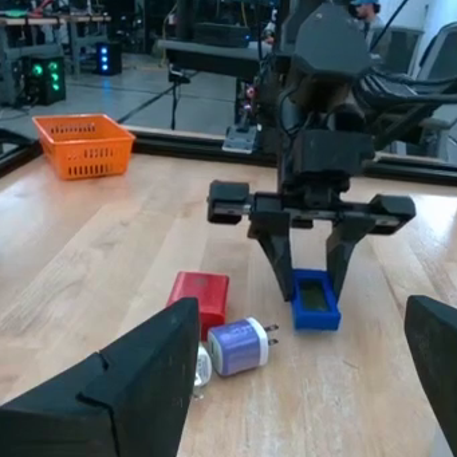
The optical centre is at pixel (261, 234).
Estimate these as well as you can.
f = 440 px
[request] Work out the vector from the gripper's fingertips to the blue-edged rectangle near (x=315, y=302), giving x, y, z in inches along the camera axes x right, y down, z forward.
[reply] 1.3, 1.4, 9.5
